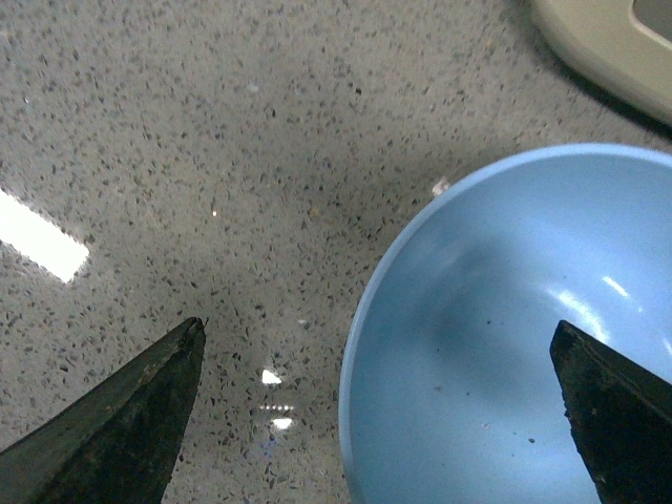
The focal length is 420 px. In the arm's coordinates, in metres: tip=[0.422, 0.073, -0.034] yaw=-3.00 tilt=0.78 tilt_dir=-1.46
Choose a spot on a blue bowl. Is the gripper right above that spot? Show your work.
Blue bowl: at (557, 233)
Going straight down, the gripper lands at: (377, 334)
Error right in the picture ≈ 0.064 m
Error up in the picture ≈ 0.035 m
Picture right, in the arm's axes = (cos(yaw), sin(yaw)) = (cos(-3.00), sin(-3.00)) = (-0.990, -0.141)
Picture up, in the arm's axes = (-sin(yaw), cos(yaw)) = (0.141, -0.990)
Move = error right × picture right + error up × picture up = 0.064 × (-0.990, -0.141) + 0.035 × (0.141, -0.990) = (-0.058, -0.044) m
New position = tip + move = (0.422, 0.073) + (-0.058, -0.044) = (0.364, 0.029) m
Length of the move = √((-0.058)² + (-0.044)²) = 0.073 m
Lined up (within 0.02 m)? 0.073 ≥ 0.02, so no
